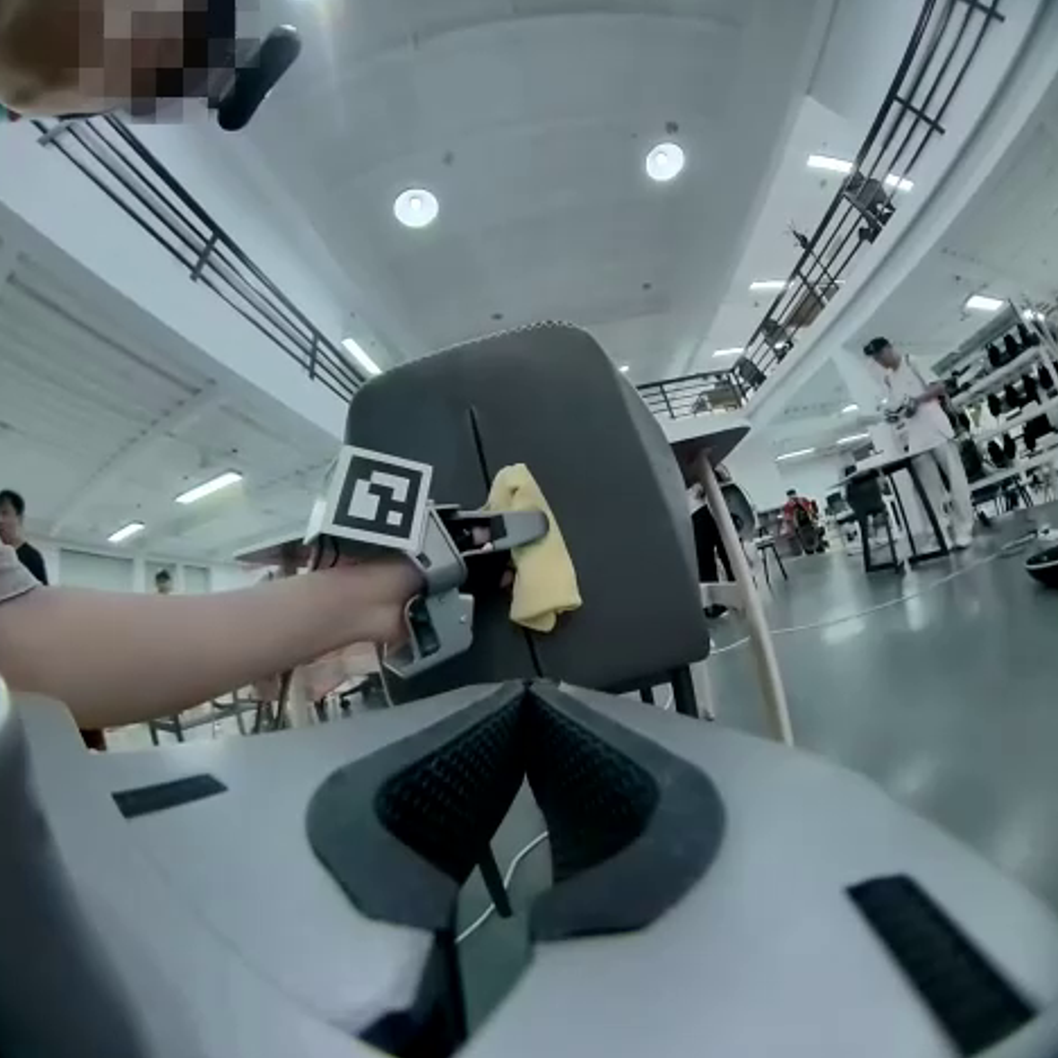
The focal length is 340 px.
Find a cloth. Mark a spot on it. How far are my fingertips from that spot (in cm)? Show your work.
Where the fingertips would meet: at (505, 671), depth ≈ 10.7 cm
Cloth: at (543, 593), depth ≈ 31.7 cm
Forward = object depth - fingertip depth = 31.7 - 10.7 = 21.0 cm
Right of the fingertips ≈ 2.3 cm
Down from the fingertips ≈ 2.5 cm
Straight-line distance = √(forward² + right² + down²) = √(21.0² + 2.3² + 2.5²) = 21.3 cm
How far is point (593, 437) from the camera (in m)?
0.37
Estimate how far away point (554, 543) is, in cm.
34.3
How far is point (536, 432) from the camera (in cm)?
36.8
